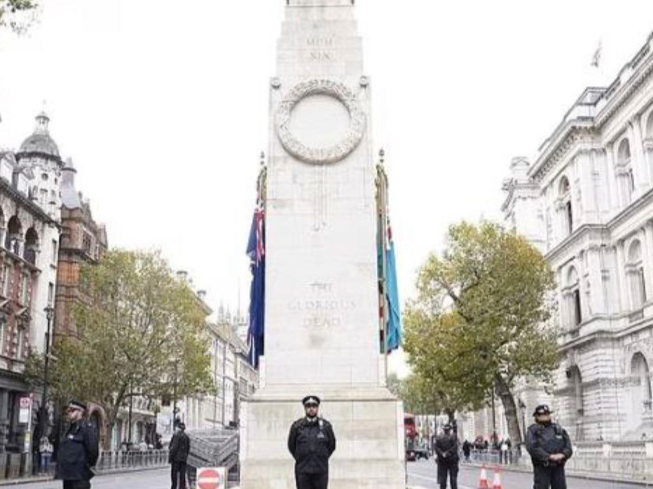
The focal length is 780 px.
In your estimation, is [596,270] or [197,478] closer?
[197,478]

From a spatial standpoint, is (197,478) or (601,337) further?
(601,337)

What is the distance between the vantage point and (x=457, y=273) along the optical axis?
4910 centimetres

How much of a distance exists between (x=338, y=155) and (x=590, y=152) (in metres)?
44.2

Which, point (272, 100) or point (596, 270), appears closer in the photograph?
point (272, 100)

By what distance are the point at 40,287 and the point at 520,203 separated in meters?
42.6

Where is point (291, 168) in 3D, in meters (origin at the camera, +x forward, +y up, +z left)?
(15.43, 1.49, 0.68)

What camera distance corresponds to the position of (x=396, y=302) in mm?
15981

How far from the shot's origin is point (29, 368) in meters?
49.1

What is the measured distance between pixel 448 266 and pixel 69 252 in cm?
2831

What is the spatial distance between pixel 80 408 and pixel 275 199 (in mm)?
5666

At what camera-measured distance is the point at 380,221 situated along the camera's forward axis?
15762 mm

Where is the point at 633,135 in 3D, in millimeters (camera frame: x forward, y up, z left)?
(50076, 6960, -19570)

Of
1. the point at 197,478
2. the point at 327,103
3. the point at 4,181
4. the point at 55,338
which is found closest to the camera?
the point at 327,103

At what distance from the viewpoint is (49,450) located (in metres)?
39.1

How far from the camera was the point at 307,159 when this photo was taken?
15.4m

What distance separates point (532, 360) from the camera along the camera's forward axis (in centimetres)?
4828

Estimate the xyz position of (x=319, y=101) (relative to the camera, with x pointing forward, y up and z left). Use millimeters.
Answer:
(15786, 2871, 134)

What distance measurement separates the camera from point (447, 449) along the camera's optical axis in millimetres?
20386

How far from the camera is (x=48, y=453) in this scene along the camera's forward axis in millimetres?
38123

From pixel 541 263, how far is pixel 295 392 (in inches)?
1536

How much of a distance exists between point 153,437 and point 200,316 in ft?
71.7

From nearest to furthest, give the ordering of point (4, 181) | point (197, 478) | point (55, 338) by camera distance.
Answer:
1. point (197, 478)
2. point (4, 181)
3. point (55, 338)
